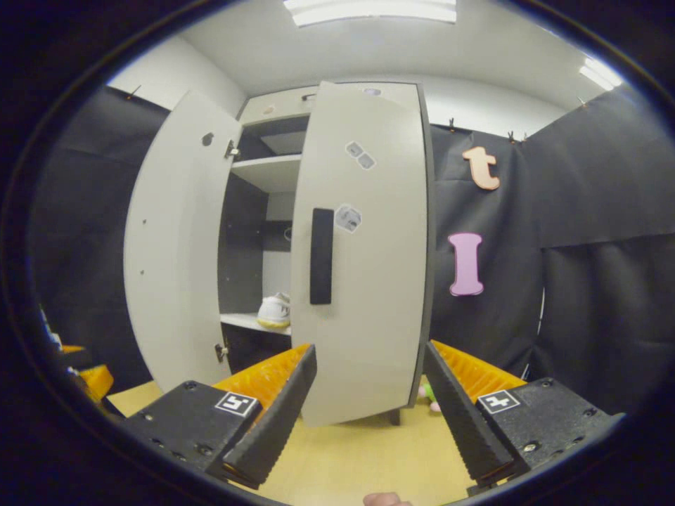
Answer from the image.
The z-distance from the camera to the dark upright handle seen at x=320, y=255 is 0.356 m.
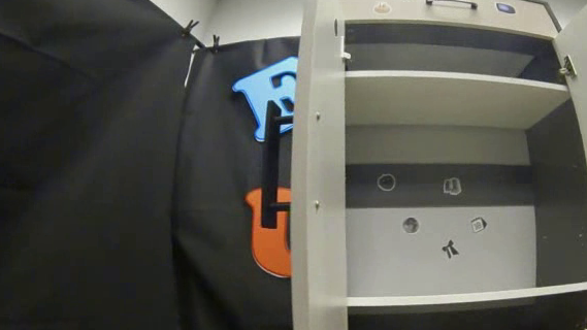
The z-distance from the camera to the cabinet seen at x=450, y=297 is 0.413 m.
